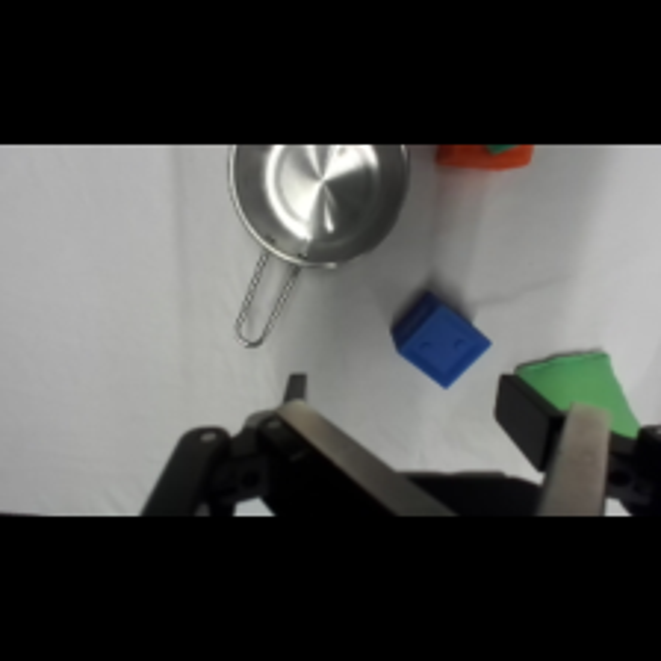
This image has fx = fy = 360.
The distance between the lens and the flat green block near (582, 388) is 13.0 in.
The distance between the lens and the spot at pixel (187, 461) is 3.6 in.
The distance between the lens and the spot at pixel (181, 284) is 13.3 in.
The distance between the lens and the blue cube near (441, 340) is 11.6 in.
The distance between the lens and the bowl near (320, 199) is 12.0 in.
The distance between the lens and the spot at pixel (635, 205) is 11.9 in.
